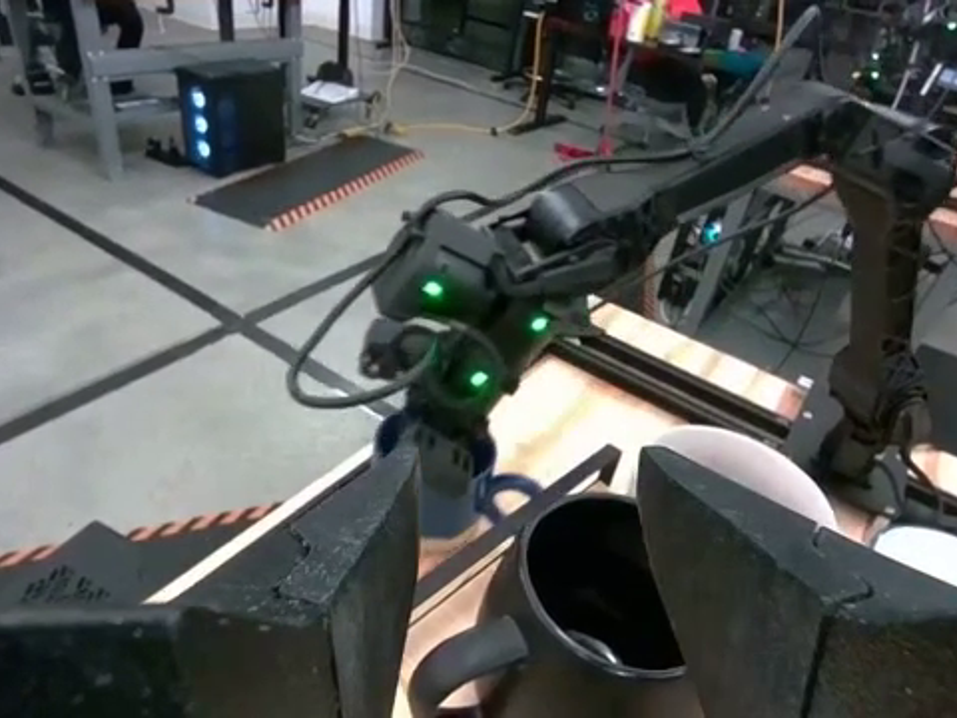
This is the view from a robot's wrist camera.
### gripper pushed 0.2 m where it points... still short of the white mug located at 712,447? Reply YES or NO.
YES

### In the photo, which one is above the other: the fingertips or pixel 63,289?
pixel 63,289

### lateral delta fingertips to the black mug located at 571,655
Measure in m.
right 0.025 m

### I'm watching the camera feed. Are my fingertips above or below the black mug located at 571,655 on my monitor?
above

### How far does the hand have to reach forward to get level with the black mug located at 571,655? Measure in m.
about 0.082 m

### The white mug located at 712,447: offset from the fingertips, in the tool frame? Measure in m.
right 0.130 m; down 0.119 m; forward 0.241 m

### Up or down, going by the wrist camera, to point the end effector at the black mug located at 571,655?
down

